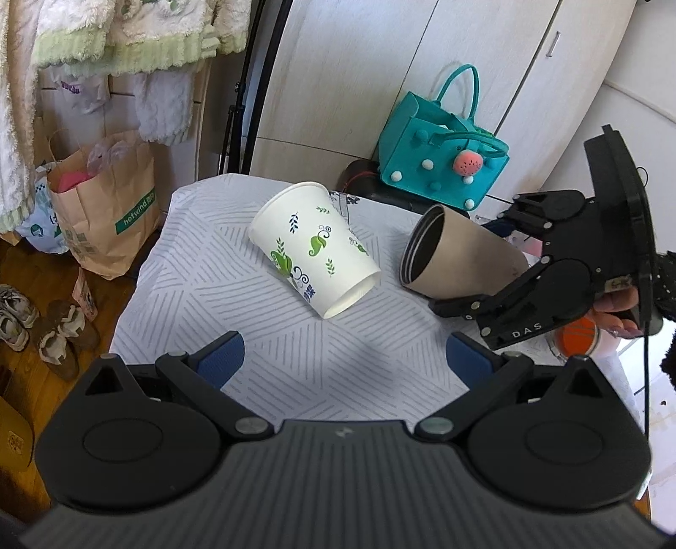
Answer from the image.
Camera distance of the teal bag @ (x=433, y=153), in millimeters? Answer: 674
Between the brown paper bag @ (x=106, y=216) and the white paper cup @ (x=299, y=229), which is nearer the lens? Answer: white paper cup
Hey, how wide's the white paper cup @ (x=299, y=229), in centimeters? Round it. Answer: 6
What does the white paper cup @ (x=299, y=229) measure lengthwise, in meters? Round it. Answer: 0.10
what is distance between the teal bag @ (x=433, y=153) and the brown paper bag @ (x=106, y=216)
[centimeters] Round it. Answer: 82
